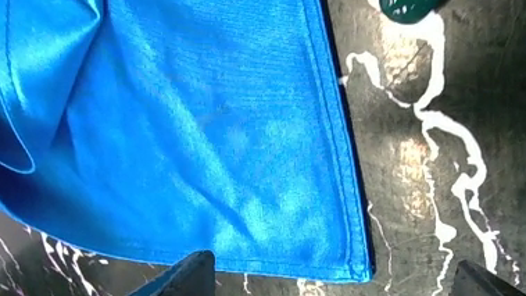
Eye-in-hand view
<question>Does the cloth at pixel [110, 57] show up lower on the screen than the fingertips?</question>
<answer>no</answer>
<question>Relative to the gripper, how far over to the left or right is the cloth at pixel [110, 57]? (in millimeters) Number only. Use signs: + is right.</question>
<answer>-84</answer>
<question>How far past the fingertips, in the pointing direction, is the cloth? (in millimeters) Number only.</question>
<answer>96</answer>
